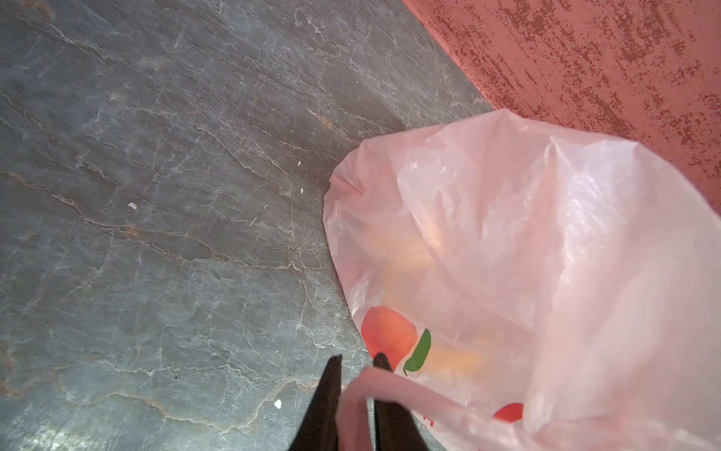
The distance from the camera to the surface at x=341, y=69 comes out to 33.5 cm.
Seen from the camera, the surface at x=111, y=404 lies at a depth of 16.9 cm.
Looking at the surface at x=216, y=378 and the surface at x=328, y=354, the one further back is the surface at x=328, y=354.
